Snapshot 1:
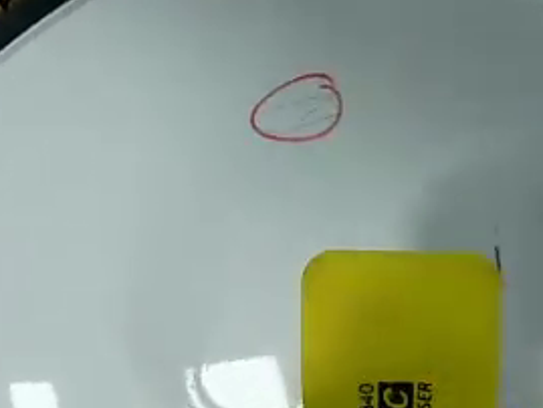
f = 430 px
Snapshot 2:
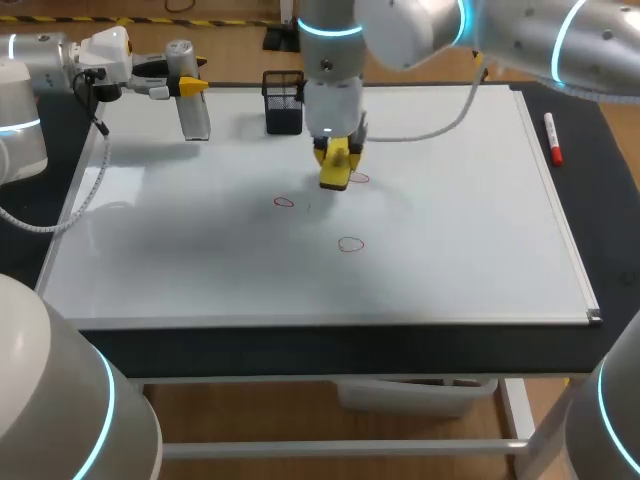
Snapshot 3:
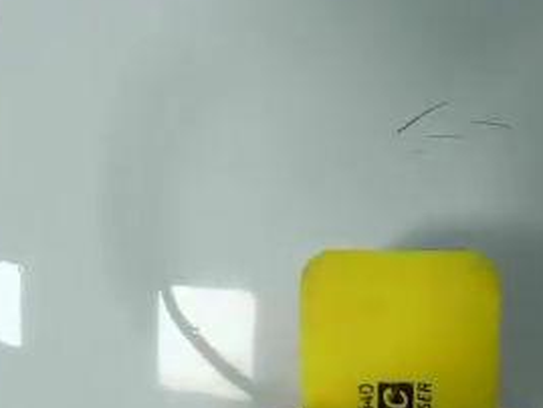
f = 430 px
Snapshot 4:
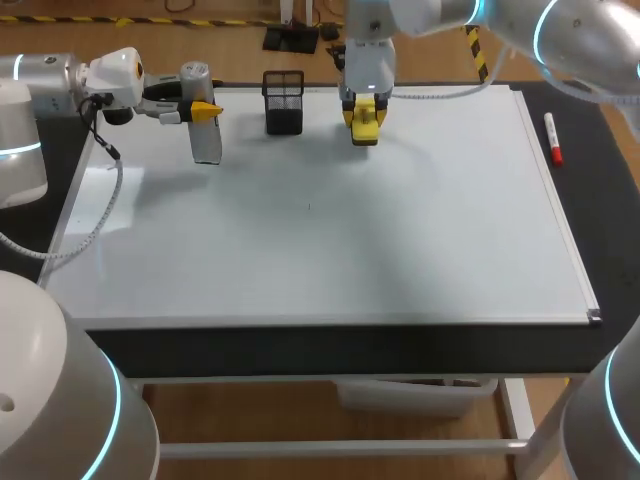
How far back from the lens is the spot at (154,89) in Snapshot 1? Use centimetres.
22.7 cm

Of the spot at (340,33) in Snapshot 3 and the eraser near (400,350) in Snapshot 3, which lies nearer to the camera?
The eraser near (400,350) in Snapshot 3

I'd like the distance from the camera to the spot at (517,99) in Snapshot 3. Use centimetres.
14.5 cm

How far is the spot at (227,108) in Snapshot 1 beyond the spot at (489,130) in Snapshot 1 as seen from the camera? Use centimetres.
4.4 cm

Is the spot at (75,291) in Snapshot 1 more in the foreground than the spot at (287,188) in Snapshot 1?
No

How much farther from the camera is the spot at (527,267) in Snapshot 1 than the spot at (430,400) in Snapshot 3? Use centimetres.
7.1 cm

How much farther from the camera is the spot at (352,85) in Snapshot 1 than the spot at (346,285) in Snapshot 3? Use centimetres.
9.8 cm

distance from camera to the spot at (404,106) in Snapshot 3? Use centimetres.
15.8 cm

